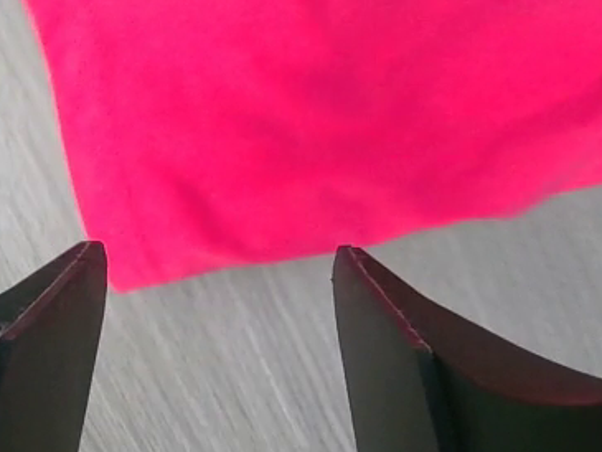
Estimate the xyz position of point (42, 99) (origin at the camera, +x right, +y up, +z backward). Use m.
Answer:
(-0.095, 0.046, -0.225)

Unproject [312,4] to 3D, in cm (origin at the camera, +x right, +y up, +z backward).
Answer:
(0.3, 7.0, -20.0)

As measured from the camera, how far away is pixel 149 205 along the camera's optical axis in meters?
0.217

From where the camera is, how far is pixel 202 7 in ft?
0.646

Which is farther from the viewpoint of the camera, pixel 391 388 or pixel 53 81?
pixel 53 81

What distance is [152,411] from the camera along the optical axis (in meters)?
0.267

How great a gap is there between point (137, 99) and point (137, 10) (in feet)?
0.098

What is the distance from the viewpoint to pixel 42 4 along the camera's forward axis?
0.628 ft

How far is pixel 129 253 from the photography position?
22.6 centimetres

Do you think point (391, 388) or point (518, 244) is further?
point (518, 244)

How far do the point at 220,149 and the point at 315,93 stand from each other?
37mm

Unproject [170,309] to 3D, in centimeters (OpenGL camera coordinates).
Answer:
(-5.2, -3.2, -25.3)

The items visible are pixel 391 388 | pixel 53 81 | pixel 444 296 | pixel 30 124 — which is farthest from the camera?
pixel 444 296

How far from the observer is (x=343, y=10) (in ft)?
0.662

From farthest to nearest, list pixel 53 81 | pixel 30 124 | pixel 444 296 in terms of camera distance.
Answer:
1. pixel 444 296
2. pixel 30 124
3. pixel 53 81

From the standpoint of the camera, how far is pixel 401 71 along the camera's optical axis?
212 millimetres

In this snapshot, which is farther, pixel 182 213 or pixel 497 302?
pixel 497 302

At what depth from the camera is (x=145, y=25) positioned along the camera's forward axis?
0.655 feet

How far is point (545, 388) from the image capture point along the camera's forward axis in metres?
0.072

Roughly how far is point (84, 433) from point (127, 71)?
0.156 meters

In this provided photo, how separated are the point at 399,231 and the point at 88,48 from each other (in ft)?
0.395

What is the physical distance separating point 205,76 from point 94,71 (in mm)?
37

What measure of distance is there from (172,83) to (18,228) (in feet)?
0.289
